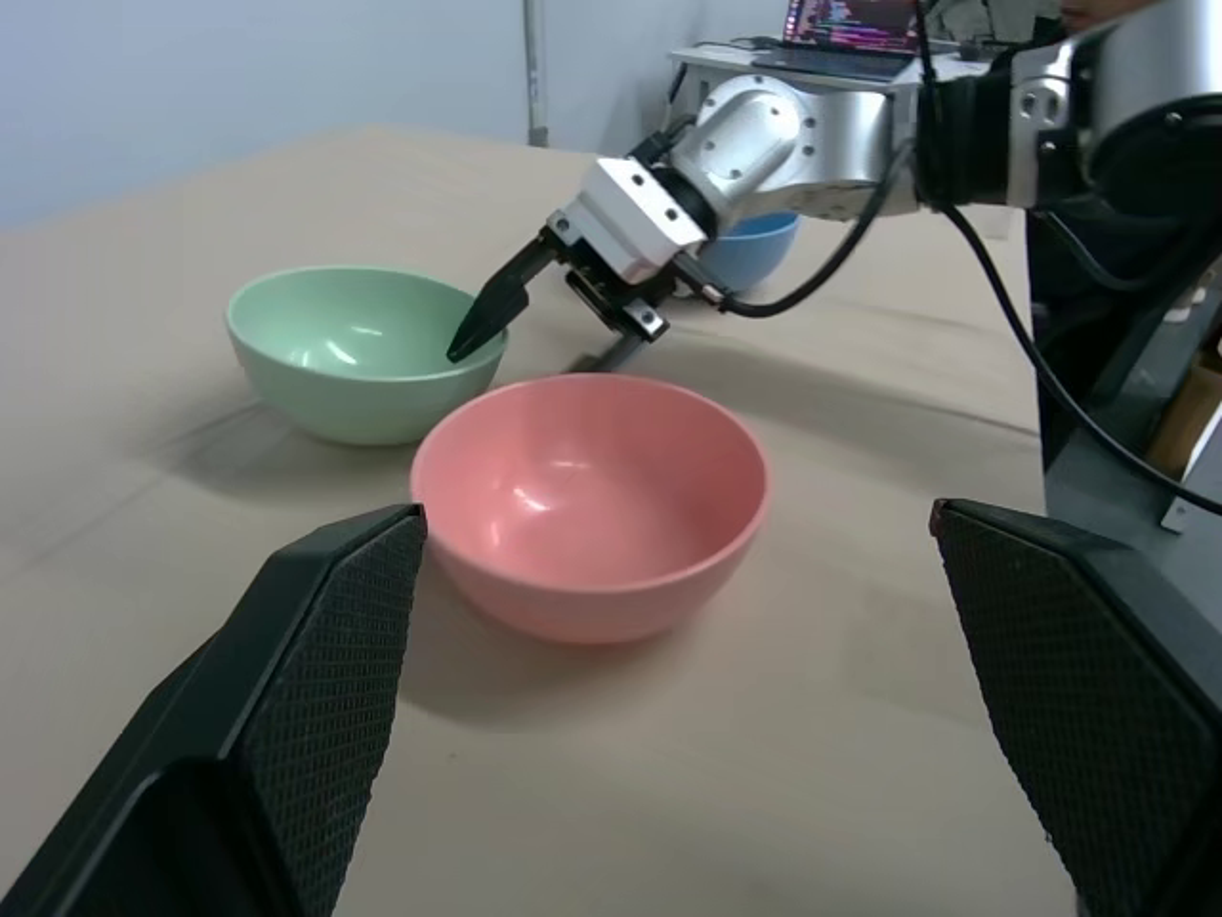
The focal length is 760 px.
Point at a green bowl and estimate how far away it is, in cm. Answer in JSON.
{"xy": [340, 344], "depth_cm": 40.6}
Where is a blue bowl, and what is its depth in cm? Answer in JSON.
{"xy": [753, 249], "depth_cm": 47.4}
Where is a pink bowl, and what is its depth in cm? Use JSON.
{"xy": [596, 501], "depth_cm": 33.0}
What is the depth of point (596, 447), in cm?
34.0
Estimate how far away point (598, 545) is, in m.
0.310
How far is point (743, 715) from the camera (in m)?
0.249
